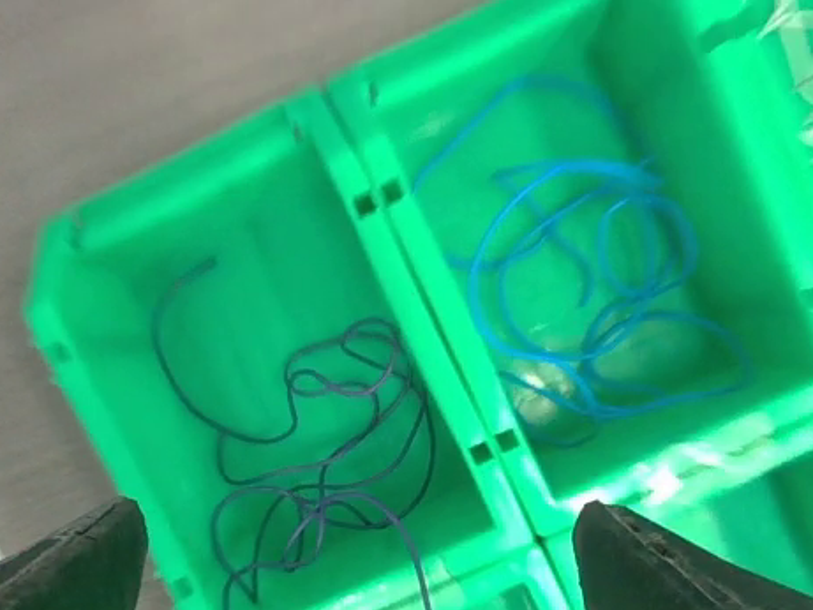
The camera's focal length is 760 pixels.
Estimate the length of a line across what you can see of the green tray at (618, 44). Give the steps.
Actual size ≈ 12.5 cm
Opposite edges: (435, 312), (795, 141)
Apparent size = √((795 − 435)² + (312 − 141)²) = 399 px
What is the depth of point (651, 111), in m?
0.284
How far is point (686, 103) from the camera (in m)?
0.258
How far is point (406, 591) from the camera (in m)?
0.257
